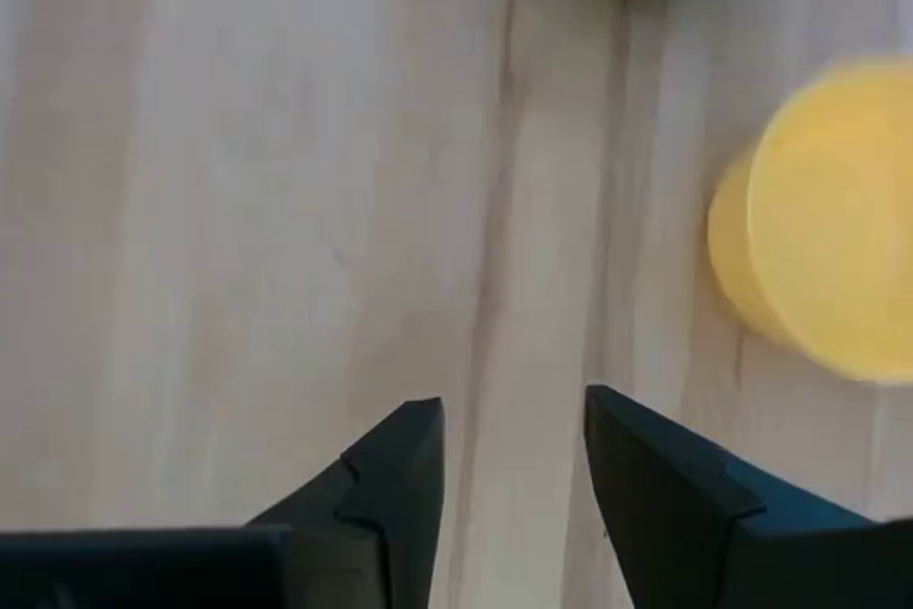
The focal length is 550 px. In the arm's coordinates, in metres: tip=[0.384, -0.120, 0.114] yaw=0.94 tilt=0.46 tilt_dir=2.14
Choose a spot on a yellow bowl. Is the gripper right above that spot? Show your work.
Yellow bowl: at (851, 225)
Spot straight below the gripper: (436, 380)
Gap right in the image ≈ 0.184 m
Gap up in the image ≈ 0.065 m
Image right, in the arm's axes = (cos(yaw), sin(yaw)) = (cos(0.94), sin(0.94)) = (0.590, 0.808)
Image up, in the arm's axes = (-sin(yaw), cos(yaw)) = (-0.808, 0.590)
Move = gap right · image right + gap up · image up = 0.184 · (0.590, 0.808) + 0.065 · (-0.808, 0.590) = (0.056, 0.187) m
Target = tip + move = (0.384, -0.120) + (0.056, 0.187) = (0.440, 0.067) m
Length of the move = √(0.056² + 0.187²) = 0.195 m
Lined up (within 0.02 m)? 0.195 ≥ 0.02, so no
